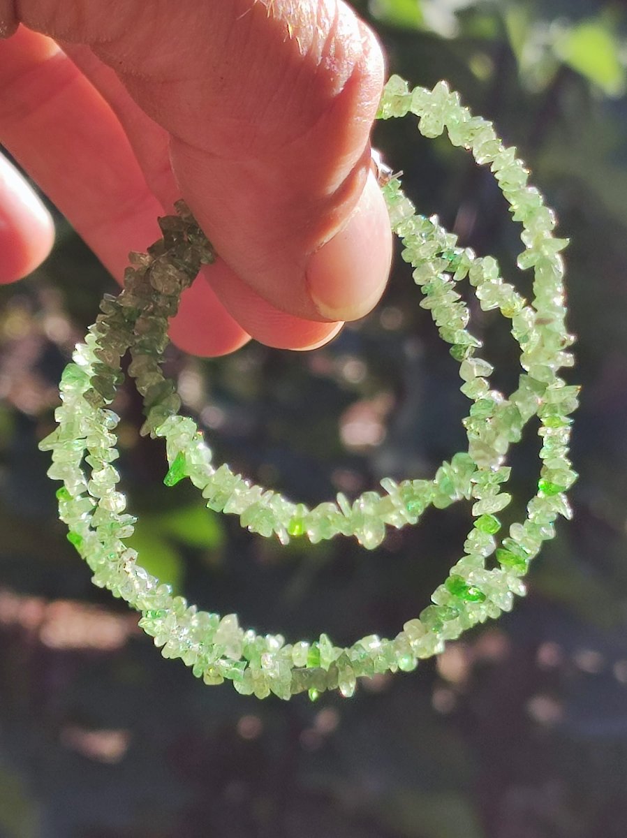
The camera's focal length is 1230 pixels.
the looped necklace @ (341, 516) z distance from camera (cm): 15.0
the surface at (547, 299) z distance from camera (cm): 14.1
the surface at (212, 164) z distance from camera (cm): 14.7
